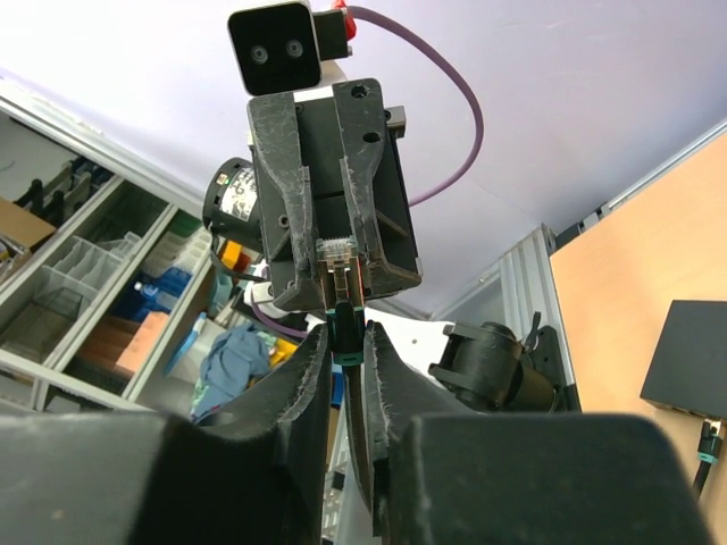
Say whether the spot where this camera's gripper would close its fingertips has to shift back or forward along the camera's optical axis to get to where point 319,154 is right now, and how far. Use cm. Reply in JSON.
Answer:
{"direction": "forward", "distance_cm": 6.1}

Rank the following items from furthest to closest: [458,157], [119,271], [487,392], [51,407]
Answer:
[119,271]
[51,407]
[458,157]
[487,392]

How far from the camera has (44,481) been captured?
3.1cm

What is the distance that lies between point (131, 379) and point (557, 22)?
1.874m

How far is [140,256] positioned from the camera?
2.149 metres

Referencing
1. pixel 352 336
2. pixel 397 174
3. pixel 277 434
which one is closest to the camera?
pixel 277 434

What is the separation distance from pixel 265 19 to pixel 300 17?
1.7cm

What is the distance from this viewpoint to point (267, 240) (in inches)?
7.98

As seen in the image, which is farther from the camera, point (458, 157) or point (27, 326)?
point (27, 326)

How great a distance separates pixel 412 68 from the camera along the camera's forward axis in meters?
0.560

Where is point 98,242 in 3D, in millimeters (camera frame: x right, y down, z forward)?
(-1307, -163, 2174)

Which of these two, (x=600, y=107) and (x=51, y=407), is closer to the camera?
(x=600, y=107)

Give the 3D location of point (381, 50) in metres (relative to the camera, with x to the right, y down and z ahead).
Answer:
(0.019, -0.278, 0.550)

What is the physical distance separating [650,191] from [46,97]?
848 millimetres

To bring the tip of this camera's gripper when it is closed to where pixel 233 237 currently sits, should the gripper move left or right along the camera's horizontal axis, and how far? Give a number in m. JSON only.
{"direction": "left", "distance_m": 0.084}

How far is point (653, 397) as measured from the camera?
0.387 meters

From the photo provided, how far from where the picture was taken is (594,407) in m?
0.461

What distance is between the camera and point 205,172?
706mm

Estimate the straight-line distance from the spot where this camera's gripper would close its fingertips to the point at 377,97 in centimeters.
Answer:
11.6

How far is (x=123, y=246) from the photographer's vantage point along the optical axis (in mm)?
2193

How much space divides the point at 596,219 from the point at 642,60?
0.202 metres

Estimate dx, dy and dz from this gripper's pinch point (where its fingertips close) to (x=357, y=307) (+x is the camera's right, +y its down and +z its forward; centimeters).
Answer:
(0.2, -0.9, -0.2)

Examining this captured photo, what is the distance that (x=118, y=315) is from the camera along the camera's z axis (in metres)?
2.009

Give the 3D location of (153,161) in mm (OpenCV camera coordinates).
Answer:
(-337, -181, 709)

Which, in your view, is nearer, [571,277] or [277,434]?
[277,434]

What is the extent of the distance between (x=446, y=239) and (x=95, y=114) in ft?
1.886

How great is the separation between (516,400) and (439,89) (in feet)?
1.276
